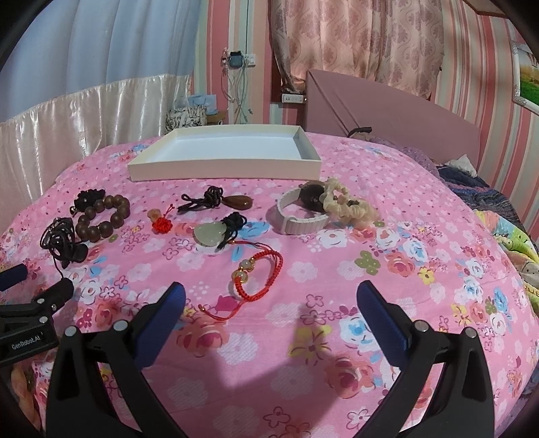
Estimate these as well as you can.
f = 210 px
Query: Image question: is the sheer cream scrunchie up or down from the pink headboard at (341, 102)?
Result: down
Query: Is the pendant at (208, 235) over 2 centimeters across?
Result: Yep
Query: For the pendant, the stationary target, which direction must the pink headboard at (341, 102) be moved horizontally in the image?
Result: left
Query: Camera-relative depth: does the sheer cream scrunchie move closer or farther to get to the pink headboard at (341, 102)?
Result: farther
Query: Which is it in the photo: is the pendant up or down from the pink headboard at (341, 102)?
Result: down
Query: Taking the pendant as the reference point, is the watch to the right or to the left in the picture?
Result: right
